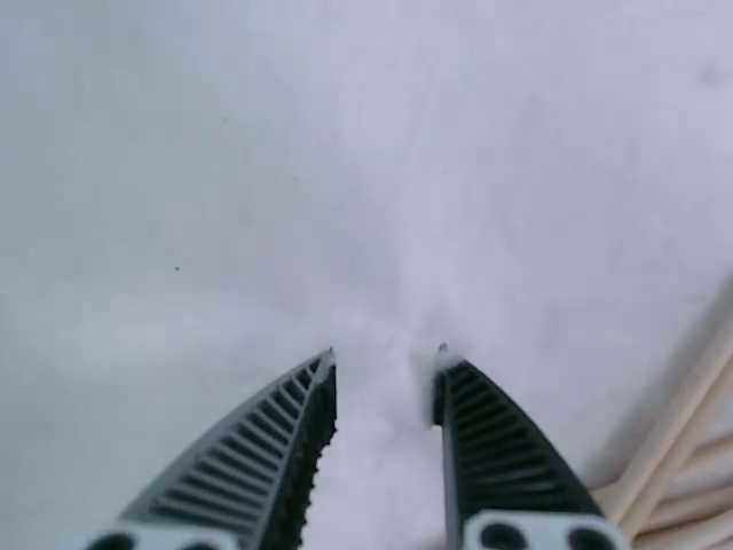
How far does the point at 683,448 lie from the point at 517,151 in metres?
0.095

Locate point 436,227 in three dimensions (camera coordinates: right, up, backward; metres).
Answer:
(0.019, 0.013, -0.140)

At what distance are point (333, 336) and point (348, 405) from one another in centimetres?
2.0

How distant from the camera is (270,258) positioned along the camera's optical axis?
14.0cm

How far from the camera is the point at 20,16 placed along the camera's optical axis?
0.131 m

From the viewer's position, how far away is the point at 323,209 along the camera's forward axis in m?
0.139

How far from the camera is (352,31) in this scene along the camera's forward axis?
0.133 m

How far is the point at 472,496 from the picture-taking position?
88mm

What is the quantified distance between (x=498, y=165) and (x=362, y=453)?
0.088 metres

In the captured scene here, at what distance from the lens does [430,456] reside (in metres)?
0.148

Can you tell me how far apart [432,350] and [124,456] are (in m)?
0.091

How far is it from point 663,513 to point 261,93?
0.164 m

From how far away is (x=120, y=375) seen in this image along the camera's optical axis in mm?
143

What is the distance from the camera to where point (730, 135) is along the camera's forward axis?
5.47 inches

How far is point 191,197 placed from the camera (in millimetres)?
137

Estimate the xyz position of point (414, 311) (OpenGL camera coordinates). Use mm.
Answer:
(13, -10, -143)

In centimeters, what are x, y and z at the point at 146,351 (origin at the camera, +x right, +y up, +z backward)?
(-6.1, -2.1, -14.2)

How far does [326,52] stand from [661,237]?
103 millimetres
